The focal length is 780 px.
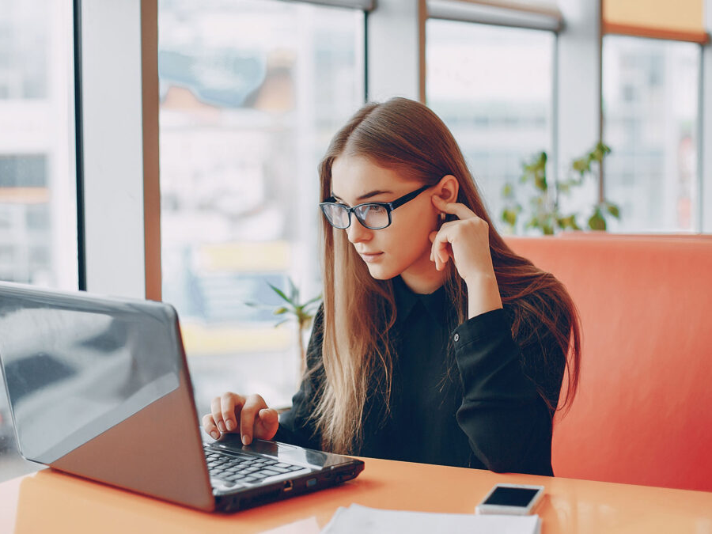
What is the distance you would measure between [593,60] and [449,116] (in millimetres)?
923

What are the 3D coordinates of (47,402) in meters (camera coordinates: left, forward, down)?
(0.38, 0.95, 0.17)

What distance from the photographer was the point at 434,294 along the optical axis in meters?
1.49

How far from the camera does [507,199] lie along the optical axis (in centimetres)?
371

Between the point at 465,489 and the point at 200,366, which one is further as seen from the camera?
the point at 200,366

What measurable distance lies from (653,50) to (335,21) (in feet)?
6.99

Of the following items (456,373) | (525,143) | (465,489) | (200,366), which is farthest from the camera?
(525,143)

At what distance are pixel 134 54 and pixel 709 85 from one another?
12.2 feet

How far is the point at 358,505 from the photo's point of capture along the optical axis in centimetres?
88

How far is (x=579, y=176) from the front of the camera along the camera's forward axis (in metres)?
3.92

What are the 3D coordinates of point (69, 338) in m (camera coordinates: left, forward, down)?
(0.33, 0.87, 0.08)

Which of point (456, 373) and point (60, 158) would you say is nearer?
point (456, 373)

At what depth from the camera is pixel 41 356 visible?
921 mm

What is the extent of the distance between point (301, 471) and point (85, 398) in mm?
274

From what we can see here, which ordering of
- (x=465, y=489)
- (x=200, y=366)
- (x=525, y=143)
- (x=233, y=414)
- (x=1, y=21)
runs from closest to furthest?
1. (x=465, y=489)
2. (x=233, y=414)
3. (x=1, y=21)
4. (x=200, y=366)
5. (x=525, y=143)

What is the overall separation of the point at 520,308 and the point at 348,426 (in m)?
0.38

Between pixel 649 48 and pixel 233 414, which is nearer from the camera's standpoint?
pixel 233 414

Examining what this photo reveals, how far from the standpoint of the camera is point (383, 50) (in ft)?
10.8

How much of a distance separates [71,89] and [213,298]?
0.95 meters

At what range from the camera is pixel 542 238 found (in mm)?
1784

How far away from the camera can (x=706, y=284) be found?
59.2 inches

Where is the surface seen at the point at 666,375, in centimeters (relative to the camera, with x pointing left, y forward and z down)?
(-60, 153, 21)

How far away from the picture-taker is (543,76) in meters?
4.00
